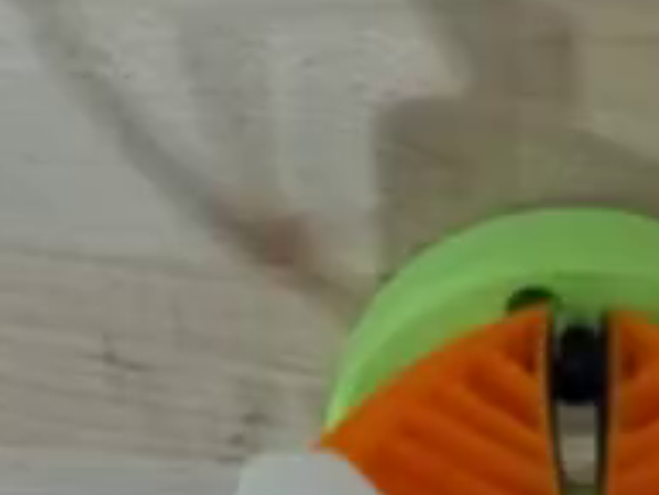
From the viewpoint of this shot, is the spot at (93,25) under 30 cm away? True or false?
True.
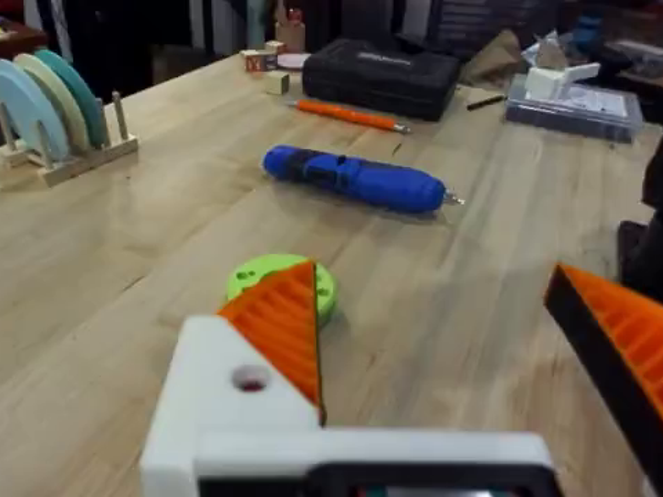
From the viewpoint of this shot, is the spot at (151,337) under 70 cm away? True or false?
True.
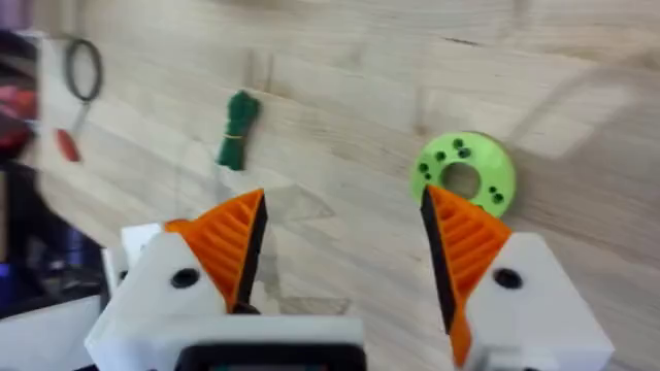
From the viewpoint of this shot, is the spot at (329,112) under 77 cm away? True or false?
True.
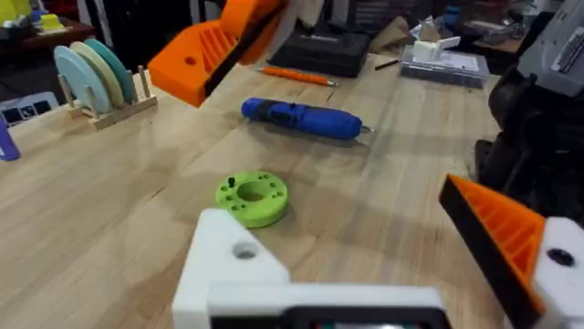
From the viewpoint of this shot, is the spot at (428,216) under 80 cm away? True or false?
True.
